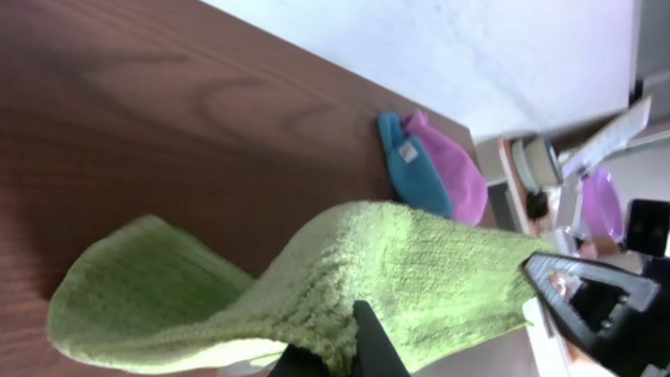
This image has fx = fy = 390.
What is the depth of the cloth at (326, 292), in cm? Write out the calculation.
Physical span ≈ 29.1 cm
Edge pixels: (49, 311), (522, 279)
Apparent span = √((522 - 49)² + (311 - 279)²) = 474 px
Distance from the camera = focal length × physical span / apparent span = 390 × 29.1 / 474 = 23.9 cm
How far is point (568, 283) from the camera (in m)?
0.284
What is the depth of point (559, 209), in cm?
128.8
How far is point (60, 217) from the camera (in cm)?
21.4
